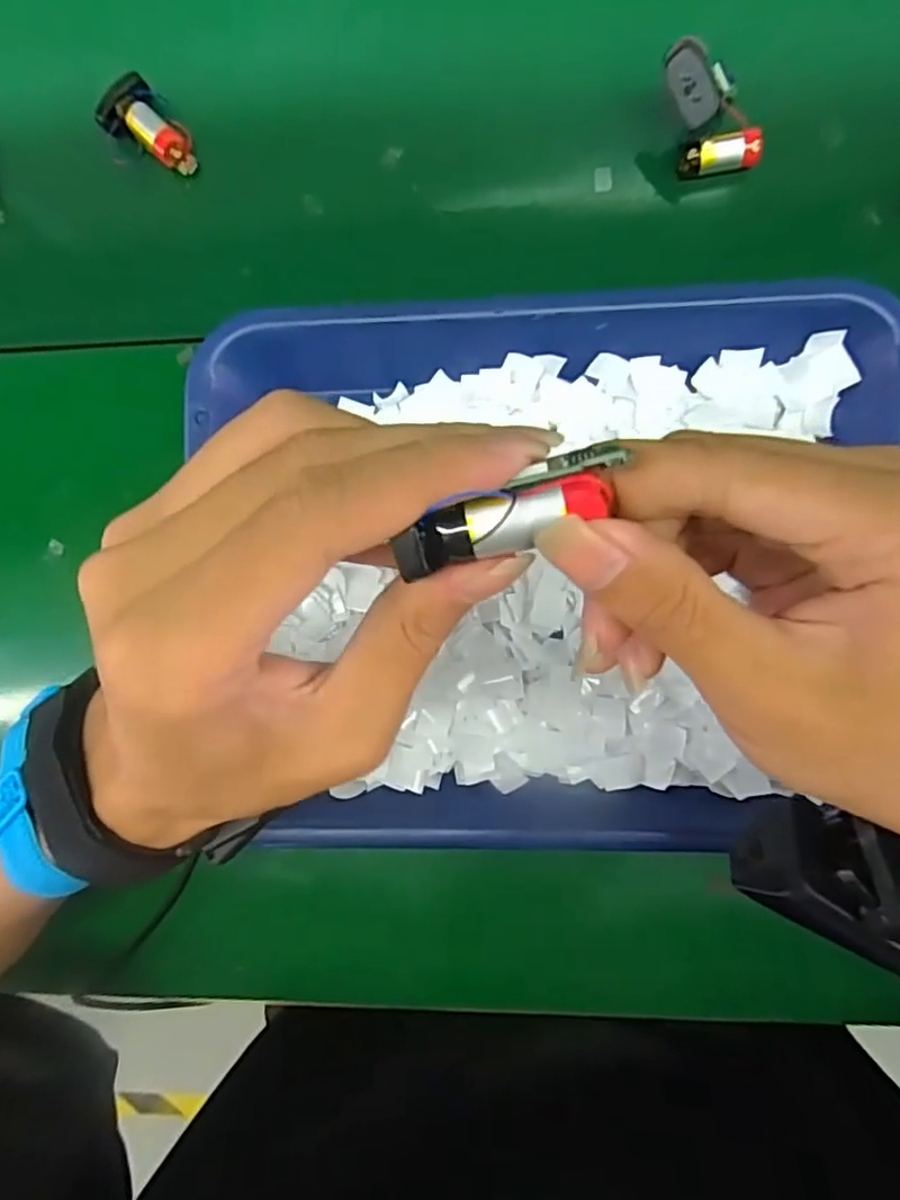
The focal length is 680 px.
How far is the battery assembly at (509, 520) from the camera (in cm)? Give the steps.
Edges: (391, 553), (628, 456)
Actual size ≈ 5.3 cm
Apparent size = √((628 - 391)² + (553 - 456)²) = 256 px
Depth = focal length · actual size / apparent size = 680 · 5.3 / 256 = 14.1 cm
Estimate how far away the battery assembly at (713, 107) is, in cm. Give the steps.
Edges: (690, 37), (708, 178)
Actual size ≈ 6.7 cm
Apparent size = √((708 - 690)² + (178 - 37)²) = 142 px
Depth = focal length · actual size / apparent size = 680 · 6.7 / 142 = 32.1 cm
